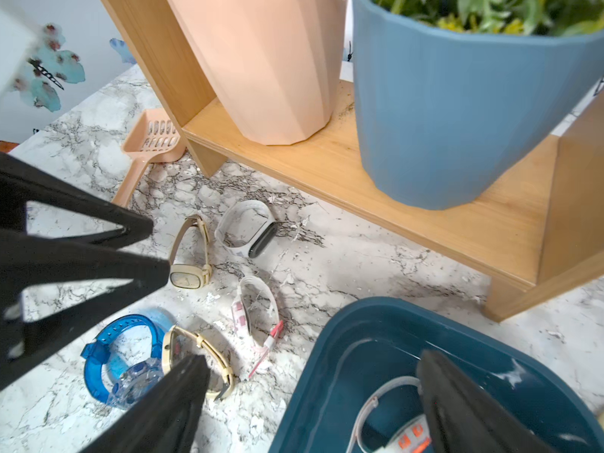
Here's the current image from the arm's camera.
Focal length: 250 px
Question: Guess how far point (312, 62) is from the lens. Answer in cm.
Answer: The distance from the camera to point (312, 62) is 18.1 centimeters.

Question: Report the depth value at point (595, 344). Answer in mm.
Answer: In camera coordinates, point (595, 344) has a depth of 206 millimeters.

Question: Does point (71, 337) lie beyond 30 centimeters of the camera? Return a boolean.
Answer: False

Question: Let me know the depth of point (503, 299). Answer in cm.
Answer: In this image, the depth of point (503, 299) is roughly 20.2 centimeters.

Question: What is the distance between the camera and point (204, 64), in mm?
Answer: The estimated depth of point (204, 64) from the camera is 192 millimeters.

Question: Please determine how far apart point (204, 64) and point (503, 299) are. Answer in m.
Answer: The segment joining point (204, 64) and point (503, 299) has a length of 0.290 meters.

